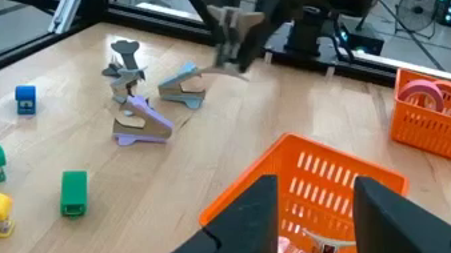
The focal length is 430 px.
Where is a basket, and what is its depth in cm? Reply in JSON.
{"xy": [436, 132], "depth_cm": 52.4}
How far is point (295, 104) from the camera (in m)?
0.590
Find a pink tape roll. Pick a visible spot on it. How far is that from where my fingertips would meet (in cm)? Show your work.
Where the fingertips would meet: pixel (321, 196), depth ≈ 10.9 cm
Pink tape roll: pixel (419, 92), depth ≈ 58.5 cm
Forward = object depth − fingertip depth = 58.5 − 10.9 = 47.6 cm
Right of the fingertips ≈ 18.0 cm
Down from the fingertips ≈ -6.1 cm
Straight-line distance = √(forward² + right² + down²) = √(47.6² + 18.0² + (-6.1)²) = 51.3 cm
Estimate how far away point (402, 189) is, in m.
0.344
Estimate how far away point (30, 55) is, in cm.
55.5
